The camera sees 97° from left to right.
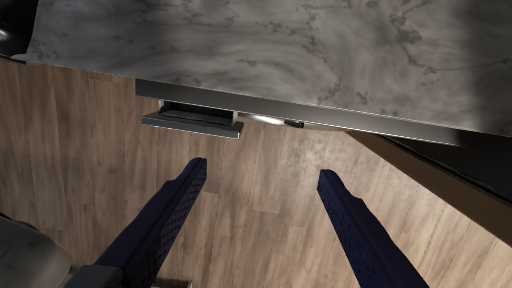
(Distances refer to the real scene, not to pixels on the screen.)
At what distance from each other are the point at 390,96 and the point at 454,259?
1759 millimetres

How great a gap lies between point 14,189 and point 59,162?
1.267 feet

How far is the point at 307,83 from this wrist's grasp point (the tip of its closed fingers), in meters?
0.212

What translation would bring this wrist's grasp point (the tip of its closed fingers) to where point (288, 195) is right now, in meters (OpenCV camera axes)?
(0.191, 0.289, 1.217)

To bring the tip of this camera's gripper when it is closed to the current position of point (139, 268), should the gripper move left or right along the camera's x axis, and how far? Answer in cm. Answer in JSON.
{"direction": "left", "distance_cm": 4.3}

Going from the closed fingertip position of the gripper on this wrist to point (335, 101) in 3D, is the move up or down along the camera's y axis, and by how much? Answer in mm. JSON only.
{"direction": "up", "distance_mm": 85}

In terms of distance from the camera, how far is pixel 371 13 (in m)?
0.306

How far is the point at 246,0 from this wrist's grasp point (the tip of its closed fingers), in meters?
0.256

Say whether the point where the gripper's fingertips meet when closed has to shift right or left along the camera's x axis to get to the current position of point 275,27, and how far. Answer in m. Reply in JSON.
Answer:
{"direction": "right", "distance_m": 0.022}

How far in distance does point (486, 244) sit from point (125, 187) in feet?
7.440

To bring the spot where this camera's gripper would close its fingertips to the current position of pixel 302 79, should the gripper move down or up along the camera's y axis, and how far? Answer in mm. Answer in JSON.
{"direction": "up", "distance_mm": 115}

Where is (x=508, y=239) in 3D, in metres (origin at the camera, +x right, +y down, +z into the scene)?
(0.410, 0.155, 0.372)

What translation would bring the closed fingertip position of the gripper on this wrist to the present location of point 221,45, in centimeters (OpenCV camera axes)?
(-5.4, -16.1, 15.7)

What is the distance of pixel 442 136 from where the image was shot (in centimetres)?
39.8

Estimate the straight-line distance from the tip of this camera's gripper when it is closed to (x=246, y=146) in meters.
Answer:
1.142

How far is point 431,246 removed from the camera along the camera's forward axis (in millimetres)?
1447

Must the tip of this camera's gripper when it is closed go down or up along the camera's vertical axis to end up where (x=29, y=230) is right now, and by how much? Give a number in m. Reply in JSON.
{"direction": "down", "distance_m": 0.037}

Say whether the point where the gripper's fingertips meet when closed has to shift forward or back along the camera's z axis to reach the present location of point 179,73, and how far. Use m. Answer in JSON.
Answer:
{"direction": "forward", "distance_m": 0.170}

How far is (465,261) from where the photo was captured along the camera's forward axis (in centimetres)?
146.9

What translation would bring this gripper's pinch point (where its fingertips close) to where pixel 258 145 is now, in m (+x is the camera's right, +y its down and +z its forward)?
(0.009, -0.013, 1.136)
